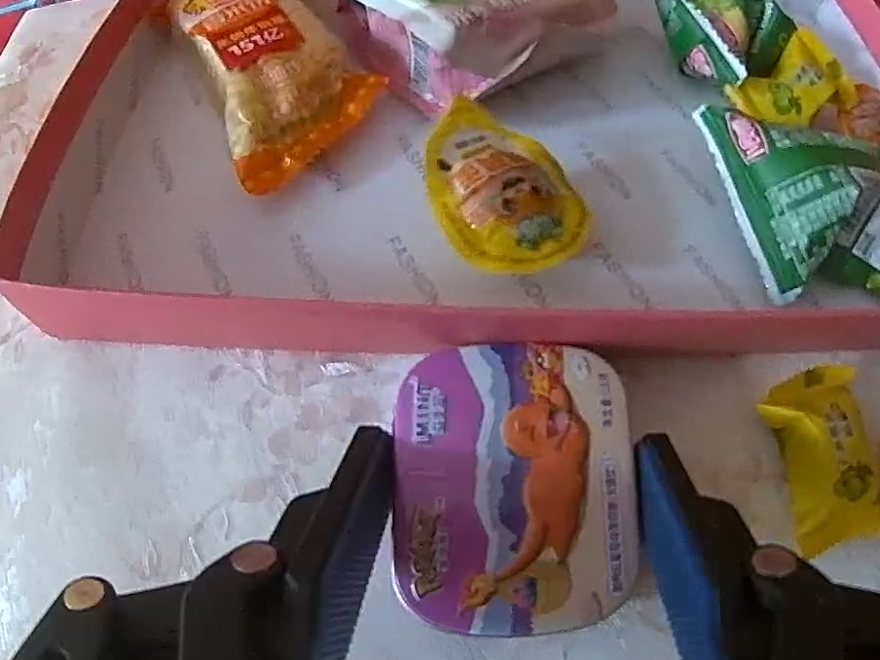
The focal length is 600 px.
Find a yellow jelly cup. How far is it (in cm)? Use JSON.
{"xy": [509, 197], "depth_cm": 13.8}
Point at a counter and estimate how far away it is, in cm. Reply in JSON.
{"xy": [47, 503], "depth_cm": 10.6}
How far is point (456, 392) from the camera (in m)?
0.115
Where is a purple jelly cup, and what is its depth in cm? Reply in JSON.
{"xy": [516, 489], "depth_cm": 10.6}
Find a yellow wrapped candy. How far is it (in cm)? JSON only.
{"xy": [830, 459], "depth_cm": 11.4}
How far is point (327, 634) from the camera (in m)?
0.070
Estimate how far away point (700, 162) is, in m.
0.173
